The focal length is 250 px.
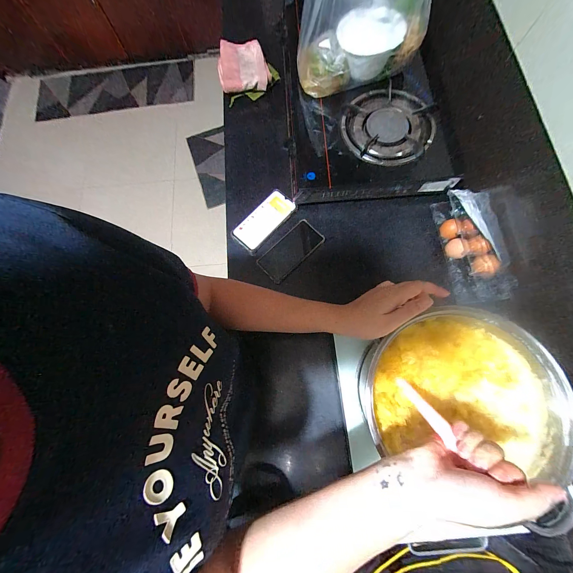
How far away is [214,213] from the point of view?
161.3 centimetres

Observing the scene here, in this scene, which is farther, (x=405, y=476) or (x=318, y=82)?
(x=318, y=82)

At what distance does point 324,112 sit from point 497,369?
0.672m

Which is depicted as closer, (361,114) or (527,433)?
(527,433)

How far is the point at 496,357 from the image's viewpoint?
375mm

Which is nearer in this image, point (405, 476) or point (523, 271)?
point (405, 476)

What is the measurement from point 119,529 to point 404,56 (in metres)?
0.848

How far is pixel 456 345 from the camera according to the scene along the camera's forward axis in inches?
14.93

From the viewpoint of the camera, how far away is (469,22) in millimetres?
504

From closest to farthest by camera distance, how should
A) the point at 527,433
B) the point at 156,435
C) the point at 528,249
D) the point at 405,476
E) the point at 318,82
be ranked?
the point at 156,435 < the point at 405,476 < the point at 527,433 < the point at 528,249 < the point at 318,82

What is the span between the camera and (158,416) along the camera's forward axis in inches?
8.25

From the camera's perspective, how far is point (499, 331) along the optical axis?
0.363 metres

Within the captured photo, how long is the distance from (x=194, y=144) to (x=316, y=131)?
4.087ft

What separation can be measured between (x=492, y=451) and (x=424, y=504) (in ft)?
0.290

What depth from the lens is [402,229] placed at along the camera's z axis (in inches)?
23.96

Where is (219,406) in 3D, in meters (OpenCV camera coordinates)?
(-0.073, 0.132, 0.274)

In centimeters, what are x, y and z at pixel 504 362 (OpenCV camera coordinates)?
(32.5, 11.3, 37.3)

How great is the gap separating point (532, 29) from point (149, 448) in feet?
2.718

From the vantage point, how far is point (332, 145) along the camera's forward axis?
2.468 feet

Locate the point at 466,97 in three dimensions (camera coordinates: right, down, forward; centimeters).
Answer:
(39.3, -41.2, 54.5)

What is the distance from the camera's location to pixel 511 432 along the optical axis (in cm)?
34.8

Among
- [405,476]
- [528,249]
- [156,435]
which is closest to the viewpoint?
[156,435]

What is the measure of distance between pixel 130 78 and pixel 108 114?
0.318 m
